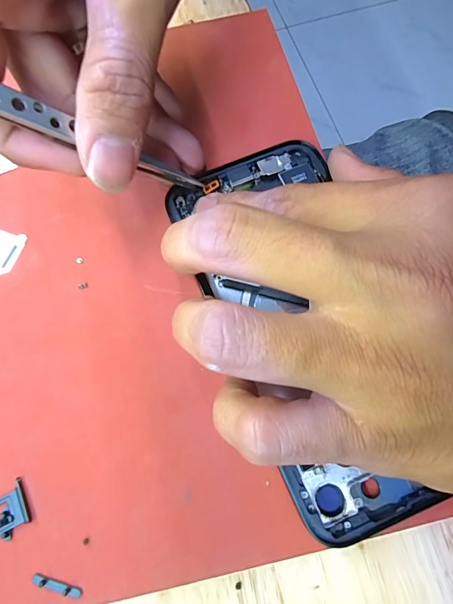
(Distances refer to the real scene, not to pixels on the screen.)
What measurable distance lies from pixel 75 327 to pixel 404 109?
1.256 metres

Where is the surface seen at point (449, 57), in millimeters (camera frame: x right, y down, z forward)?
(676, -744, 1122)

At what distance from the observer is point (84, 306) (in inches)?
5.69

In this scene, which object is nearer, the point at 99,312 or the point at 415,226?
the point at 415,226

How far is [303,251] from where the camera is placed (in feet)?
0.280

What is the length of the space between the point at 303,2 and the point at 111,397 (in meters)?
1.550

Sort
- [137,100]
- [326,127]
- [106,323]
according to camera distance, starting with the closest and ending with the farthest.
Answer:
[137,100]
[106,323]
[326,127]

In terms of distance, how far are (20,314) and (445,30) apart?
4.985ft

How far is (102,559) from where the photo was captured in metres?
0.116

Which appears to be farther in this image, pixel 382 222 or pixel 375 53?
pixel 375 53

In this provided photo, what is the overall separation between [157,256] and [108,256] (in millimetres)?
21

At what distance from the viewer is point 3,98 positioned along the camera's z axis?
0.341ft

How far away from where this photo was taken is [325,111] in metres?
1.072

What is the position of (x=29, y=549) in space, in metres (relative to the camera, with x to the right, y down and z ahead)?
(-0.067, 0.084, 0.116)

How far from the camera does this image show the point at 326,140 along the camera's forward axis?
106.4cm

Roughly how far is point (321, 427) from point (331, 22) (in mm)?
1444

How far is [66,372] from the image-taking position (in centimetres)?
13.6

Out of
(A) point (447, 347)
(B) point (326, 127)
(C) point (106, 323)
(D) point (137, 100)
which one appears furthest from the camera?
(B) point (326, 127)

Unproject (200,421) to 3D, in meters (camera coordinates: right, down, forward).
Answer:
(-0.010, 0.045, 0.131)

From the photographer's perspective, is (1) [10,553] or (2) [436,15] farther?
(2) [436,15]

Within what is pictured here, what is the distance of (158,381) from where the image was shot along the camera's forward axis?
0.135 meters

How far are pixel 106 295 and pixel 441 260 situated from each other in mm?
118

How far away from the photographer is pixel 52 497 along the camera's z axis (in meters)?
0.122
